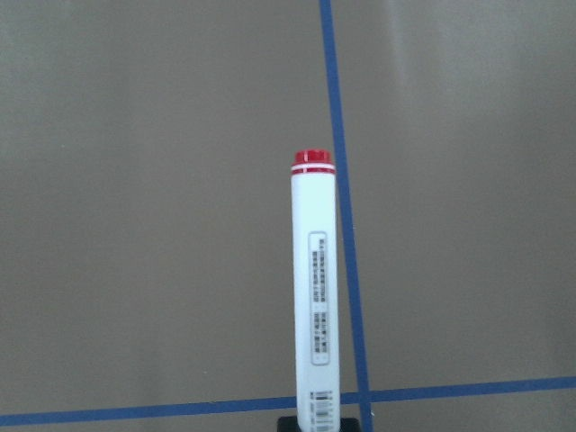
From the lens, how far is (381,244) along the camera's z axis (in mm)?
366

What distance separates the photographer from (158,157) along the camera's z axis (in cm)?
37.0

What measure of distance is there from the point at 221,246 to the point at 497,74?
0.285 metres

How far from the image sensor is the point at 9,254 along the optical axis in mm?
374

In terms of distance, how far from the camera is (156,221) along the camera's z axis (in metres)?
0.370

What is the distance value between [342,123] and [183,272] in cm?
19.2

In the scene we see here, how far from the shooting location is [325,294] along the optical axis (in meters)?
0.131

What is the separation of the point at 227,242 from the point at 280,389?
0.137m

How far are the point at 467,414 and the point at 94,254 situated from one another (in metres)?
0.357

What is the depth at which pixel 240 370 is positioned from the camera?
0.367m

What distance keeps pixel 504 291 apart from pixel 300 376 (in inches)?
11.61

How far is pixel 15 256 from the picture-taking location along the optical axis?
14.71 inches

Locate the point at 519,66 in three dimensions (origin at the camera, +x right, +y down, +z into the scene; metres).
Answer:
(0.203, -0.133, 0.364)

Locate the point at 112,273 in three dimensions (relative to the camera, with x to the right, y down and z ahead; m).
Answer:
(-0.155, 0.049, 0.371)

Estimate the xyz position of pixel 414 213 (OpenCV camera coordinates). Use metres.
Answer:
(0.111, -0.004, 0.365)

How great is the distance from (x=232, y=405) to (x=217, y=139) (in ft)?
0.770

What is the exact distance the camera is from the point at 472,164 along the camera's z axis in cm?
36.5

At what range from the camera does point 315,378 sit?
0.130 meters
